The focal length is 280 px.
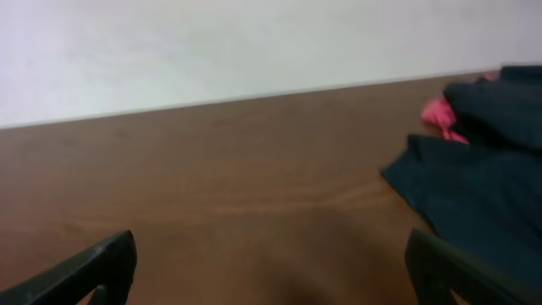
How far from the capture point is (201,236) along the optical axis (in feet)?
1.009

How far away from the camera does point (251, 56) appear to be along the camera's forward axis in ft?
1.815

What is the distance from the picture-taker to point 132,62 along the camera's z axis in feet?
1.835

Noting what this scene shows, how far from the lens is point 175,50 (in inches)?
21.49

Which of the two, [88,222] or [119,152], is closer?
[88,222]

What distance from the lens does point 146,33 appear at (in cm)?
52.9

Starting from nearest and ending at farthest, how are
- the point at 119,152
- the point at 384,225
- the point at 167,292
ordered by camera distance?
the point at 167,292 < the point at 384,225 < the point at 119,152

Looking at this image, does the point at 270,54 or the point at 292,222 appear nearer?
the point at 292,222

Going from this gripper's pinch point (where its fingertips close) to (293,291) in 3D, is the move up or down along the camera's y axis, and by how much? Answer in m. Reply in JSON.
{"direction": "down", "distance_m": 0.091}

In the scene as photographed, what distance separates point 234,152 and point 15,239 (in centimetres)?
30.0

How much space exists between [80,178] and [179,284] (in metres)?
0.287

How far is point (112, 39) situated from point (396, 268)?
1.995 feet

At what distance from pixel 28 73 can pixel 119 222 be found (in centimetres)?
47.2

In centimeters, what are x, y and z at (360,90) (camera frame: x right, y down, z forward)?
(19.1, -12.7, 57.2)

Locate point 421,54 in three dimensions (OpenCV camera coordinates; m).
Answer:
(0.312, -0.197, 0.557)

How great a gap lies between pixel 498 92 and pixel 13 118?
3.138 ft

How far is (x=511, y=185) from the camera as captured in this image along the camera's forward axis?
286 mm

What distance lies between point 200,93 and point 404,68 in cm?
43.5

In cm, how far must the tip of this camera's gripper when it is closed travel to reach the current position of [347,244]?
20.8

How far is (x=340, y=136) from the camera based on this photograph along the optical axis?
43.7 centimetres

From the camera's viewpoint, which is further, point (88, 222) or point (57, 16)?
point (57, 16)

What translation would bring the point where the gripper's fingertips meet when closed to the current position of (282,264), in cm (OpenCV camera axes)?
(1.4, 7.6, 17.3)

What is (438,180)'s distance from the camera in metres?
0.318

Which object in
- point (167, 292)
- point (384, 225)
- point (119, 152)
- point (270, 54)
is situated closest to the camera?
point (167, 292)

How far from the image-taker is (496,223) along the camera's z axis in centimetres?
25.9

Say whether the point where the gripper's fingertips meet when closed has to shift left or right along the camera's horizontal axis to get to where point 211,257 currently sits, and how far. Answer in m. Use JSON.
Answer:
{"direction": "left", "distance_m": 0.059}

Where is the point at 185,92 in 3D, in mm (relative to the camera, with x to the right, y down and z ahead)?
(-181, -127, 595)
